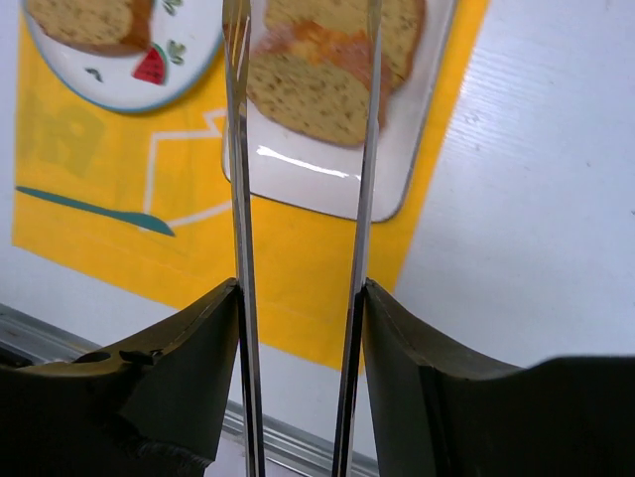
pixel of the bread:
(313, 94)
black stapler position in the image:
not in the image
